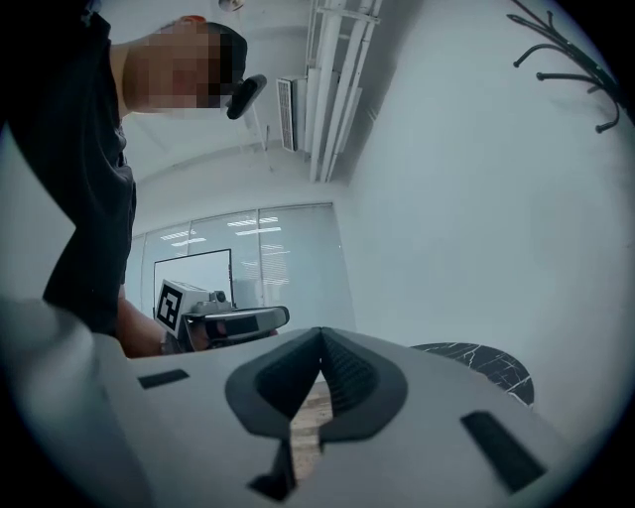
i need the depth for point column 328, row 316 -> Point column 328, row 316 sits about 173.5 centimetres away.
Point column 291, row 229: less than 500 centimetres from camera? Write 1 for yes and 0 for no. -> 1
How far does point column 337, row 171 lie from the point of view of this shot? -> Point column 337, row 171 sits about 226.7 centimetres away.
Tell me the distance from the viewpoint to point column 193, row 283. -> I'd estimate 132.3 centimetres.
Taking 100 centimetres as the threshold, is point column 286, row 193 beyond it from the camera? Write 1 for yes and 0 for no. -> 1
